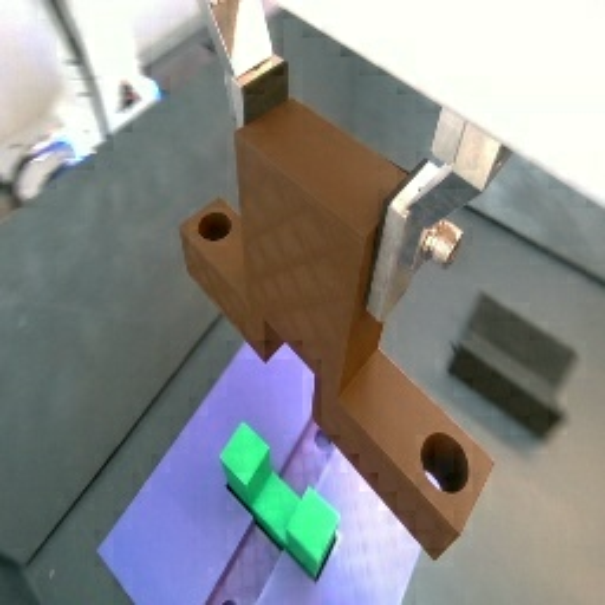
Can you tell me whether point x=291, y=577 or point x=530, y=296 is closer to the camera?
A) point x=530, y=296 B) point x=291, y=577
B
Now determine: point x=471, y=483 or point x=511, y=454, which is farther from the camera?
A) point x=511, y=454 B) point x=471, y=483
A
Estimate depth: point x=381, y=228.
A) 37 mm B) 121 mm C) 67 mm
B
